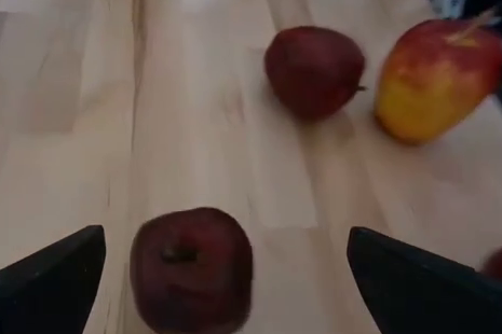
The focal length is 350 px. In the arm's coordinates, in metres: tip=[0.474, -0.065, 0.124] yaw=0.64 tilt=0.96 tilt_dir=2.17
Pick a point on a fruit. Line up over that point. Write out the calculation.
Fruit: pixel (190, 266)
Going straight down, the gripper lands at: (219, 293)
Offset right in the picture ≈ -0.012 m
Offset up in the picture ≈ 0.011 m
Picture right, in the arm's axes = (cos(yaw), sin(yaw)) = (cos(0.64), sin(0.64)) = (0.802, 0.597)
Picture up, in the arm's axes = (-sin(yaw), cos(yaw)) = (-0.597, 0.802)
Move = offset right * picture right + offset up * picture up = -0.012 * (0.802, 0.597) + 0.011 * (-0.597, 0.802) = (-0.016, 0.002) m
Target = tip + move = (0.474, -0.065) + (-0.016, 0.002) = (0.458, -0.063) m
Length of the move = sqrt((-0.016)^2 + 0.002^2) = 0.016 m
Already lined up (within 0.02 m)? 0.016 < 0.02, so yes
